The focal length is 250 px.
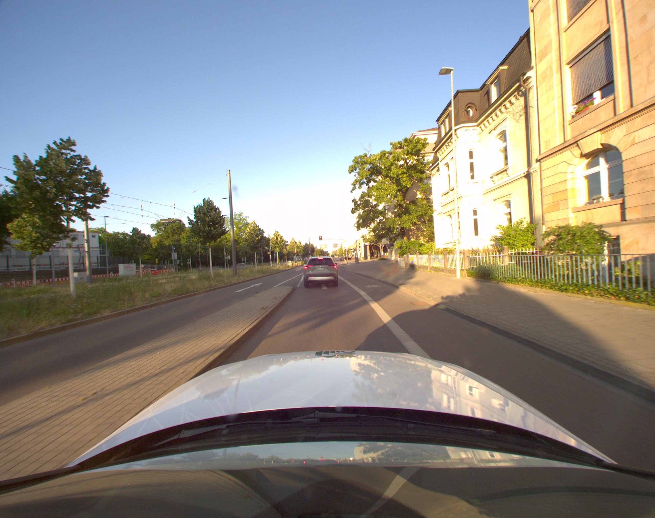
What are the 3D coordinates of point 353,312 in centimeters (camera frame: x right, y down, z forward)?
(61, 155, 701)

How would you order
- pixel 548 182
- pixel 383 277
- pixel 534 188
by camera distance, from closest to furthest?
1. pixel 548 182
2. pixel 534 188
3. pixel 383 277

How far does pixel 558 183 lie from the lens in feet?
35.2

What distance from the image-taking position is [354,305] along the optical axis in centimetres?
792

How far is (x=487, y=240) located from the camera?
1617 cm

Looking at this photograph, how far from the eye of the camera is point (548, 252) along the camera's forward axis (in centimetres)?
756

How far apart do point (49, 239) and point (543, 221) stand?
112ft

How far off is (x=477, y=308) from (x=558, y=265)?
3956 mm

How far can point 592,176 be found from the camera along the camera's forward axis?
428 inches

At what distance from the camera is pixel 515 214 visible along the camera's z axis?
1352cm

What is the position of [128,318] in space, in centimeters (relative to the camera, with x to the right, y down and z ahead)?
(-595, 176, 717)

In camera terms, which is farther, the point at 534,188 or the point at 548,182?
the point at 534,188

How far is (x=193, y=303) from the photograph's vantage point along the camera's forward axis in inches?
374

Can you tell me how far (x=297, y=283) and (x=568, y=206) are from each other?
1366 centimetres

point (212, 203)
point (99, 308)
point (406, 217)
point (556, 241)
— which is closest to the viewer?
point (556, 241)

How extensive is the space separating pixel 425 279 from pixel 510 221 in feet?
16.6

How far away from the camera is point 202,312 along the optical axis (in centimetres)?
754

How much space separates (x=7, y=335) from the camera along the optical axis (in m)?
5.35

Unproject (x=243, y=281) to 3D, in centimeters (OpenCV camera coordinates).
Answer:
(-648, 174, 1801)

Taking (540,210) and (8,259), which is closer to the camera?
(540,210)

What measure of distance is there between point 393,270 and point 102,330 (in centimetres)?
1911

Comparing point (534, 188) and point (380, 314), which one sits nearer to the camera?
point (380, 314)

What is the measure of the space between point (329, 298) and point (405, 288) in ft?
11.4
